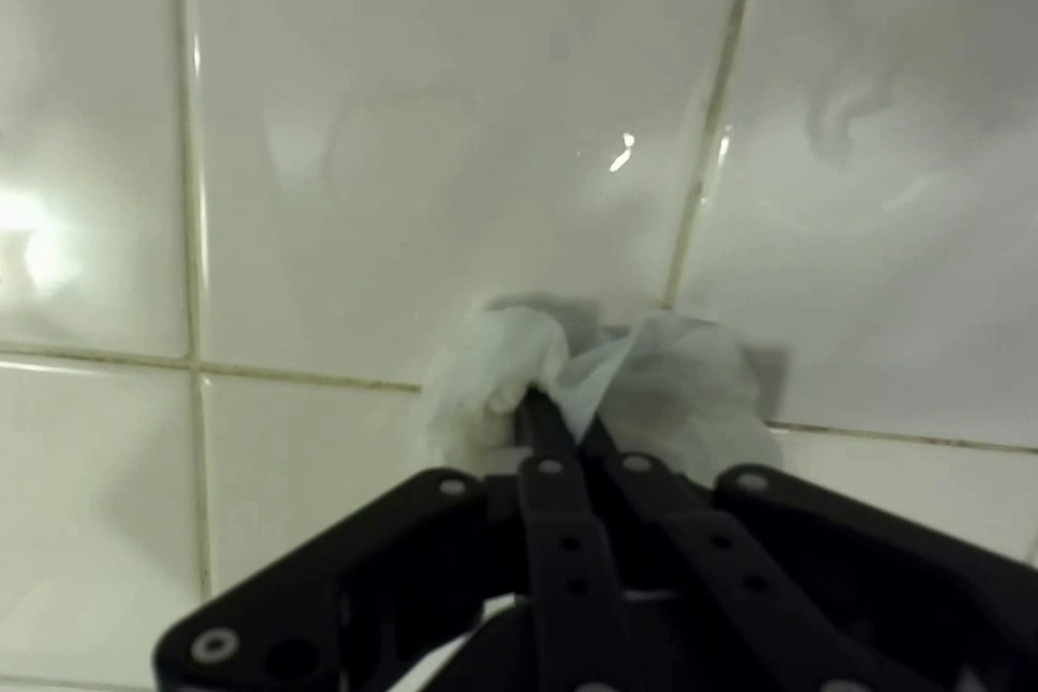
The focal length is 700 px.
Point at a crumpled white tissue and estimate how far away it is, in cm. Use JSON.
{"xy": [686, 380], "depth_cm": 16.6}
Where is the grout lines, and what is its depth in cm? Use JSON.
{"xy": [194, 365], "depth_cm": 17.5}
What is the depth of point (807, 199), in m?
0.153
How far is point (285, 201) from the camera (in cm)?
15.8
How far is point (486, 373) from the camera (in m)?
0.164
